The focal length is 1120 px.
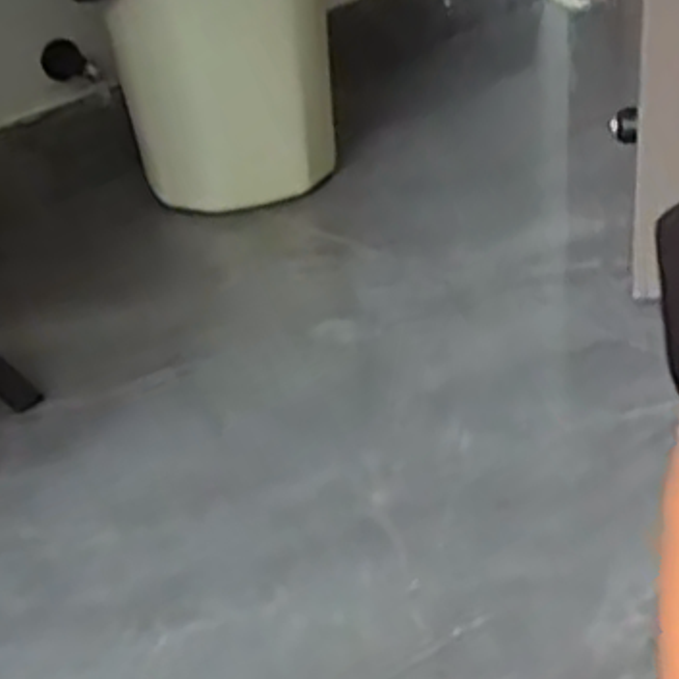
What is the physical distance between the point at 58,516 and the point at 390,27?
90.2 cm

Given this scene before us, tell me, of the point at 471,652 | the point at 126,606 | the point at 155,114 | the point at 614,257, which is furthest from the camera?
the point at 155,114

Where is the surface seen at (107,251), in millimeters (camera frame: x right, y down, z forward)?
(-228, -86, 1099)

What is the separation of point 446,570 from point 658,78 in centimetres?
41.3

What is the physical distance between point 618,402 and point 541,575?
18.8 cm

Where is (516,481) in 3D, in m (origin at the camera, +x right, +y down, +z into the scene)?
(0.121, 0.097, 0.764)

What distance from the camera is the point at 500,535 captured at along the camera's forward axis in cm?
71.8

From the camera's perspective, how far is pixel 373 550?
2.371ft

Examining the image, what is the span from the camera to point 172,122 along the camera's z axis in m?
1.092

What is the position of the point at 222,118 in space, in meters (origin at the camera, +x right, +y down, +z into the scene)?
(-0.116, -0.219, 1.117)

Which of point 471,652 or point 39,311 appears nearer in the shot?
point 471,652

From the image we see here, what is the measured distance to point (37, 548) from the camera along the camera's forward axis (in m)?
0.741

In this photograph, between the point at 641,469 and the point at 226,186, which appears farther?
the point at 226,186

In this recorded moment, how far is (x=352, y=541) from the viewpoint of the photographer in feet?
2.414

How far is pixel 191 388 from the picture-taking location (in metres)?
0.909

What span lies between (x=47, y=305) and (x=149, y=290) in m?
0.094

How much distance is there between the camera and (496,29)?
1656mm

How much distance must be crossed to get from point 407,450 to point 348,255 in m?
0.319

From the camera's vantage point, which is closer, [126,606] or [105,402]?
[126,606]

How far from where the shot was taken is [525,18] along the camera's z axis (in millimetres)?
1715

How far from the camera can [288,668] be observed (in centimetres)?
64.2

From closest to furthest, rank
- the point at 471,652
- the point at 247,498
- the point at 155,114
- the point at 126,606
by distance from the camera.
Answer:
1. the point at 471,652
2. the point at 126,606
3. the point at 247,498
4. the point at 155,114

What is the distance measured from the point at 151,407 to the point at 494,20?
1.008 meters
